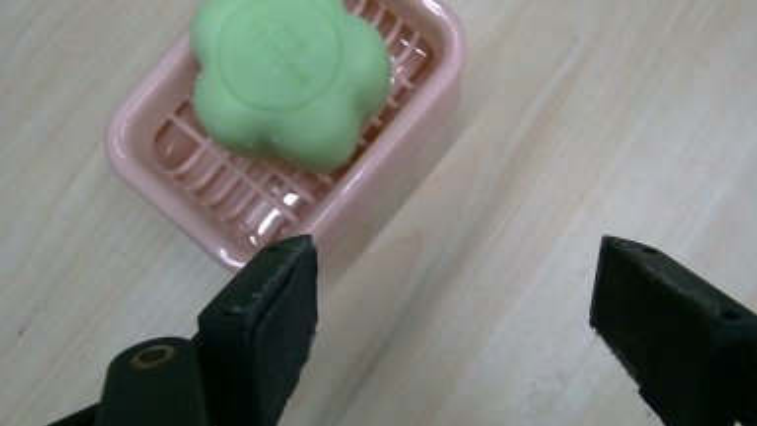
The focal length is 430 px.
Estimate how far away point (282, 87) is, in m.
0.130
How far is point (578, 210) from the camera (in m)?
0.182
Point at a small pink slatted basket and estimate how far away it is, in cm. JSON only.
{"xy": [241, 202], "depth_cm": 16.4}
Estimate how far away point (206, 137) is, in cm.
16.7
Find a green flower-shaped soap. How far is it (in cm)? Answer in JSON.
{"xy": [290, 85], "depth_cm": 13.0}
